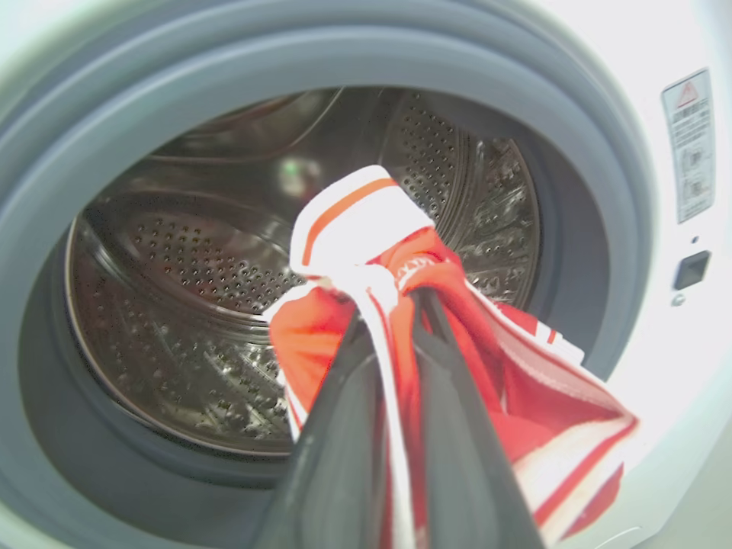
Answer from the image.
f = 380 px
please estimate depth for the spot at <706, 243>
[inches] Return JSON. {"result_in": 8.1}
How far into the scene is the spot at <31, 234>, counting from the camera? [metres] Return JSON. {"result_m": 0.134}
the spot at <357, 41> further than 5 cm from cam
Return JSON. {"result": true}
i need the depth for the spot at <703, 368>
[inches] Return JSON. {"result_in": 9.7}
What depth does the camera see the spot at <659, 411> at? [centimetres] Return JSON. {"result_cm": 27.3}
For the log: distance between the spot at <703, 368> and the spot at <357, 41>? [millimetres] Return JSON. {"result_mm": 315}
